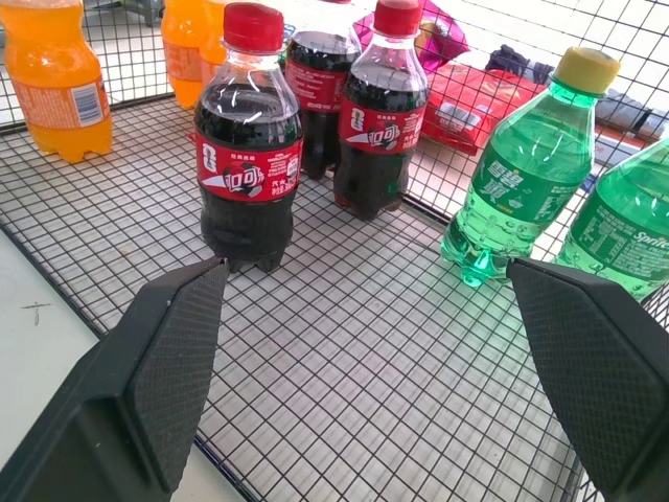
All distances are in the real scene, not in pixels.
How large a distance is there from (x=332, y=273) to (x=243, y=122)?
129 millimetres

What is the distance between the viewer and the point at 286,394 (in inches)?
8.87

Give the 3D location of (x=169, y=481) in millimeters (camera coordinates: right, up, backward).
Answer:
(-26, -38, -67)

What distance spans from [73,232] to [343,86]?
22.6cm

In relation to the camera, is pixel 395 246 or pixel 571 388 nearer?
pixel 571 388

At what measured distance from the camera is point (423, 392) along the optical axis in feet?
0.785

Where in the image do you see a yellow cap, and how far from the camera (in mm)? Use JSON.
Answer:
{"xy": [586, 71], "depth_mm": 217}

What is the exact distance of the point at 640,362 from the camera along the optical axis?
0.200ft

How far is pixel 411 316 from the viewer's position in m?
0.283

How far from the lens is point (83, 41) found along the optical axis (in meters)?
0.309

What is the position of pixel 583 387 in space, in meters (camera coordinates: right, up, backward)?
(0.045, -0.025, -0.073)

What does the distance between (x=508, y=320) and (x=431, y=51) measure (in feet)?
1.090

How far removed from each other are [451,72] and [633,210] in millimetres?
348

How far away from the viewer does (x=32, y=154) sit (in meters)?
0.351

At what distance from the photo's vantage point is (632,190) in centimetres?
22.3

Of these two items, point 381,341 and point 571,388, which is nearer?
point 571,388

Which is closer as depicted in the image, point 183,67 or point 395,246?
point 395,246

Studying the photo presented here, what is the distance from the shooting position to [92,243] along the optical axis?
0.285 metres
